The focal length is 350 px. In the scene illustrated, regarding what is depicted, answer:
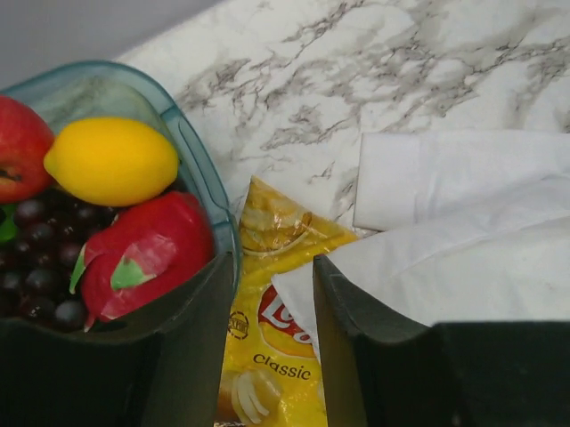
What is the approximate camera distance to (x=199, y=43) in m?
0.37

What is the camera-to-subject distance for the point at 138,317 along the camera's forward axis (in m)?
0.08

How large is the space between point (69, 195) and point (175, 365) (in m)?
0.28

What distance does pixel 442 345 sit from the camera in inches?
1.30

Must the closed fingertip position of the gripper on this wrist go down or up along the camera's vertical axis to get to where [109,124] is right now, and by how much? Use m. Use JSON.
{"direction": "up", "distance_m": 0.086}

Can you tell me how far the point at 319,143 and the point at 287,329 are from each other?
0.18 meters

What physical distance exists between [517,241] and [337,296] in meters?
0.32

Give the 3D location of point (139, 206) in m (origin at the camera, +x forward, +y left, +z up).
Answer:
(0.268, 0.114, 0.008)

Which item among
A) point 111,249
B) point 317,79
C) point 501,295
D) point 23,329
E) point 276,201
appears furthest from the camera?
point 317,79

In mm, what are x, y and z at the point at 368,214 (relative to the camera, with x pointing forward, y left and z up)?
(340, -79, 3)

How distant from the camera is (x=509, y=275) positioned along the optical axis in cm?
32.8

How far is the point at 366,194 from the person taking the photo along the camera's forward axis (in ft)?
1.13

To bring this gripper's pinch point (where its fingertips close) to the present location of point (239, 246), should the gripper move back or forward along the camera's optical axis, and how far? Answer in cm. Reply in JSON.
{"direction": "forward", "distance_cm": 10.8}

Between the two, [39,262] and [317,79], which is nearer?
[39,262]

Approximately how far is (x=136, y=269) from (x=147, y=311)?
16.8 centimetres

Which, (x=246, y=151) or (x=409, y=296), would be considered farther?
(x=246, y=151)

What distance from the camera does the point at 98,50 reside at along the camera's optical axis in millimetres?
359

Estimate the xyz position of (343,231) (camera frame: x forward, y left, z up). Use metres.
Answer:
(0.290, -0.046, -0.012)

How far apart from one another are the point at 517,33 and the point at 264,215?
34.1cm

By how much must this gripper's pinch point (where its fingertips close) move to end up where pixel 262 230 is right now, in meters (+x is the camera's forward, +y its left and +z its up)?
(0.133, 0.014, 0.008)

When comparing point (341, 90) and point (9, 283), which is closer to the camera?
point (9, 283)

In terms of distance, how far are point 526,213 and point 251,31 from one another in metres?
0.34

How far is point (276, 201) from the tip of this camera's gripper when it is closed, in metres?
0.14

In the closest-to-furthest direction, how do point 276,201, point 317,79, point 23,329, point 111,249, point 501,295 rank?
point 23,329, point 111,249, point 276,201, point 501,295, point 317,79

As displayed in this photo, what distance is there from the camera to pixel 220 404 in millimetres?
281

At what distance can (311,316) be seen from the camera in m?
0.27

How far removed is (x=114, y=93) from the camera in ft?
0.94
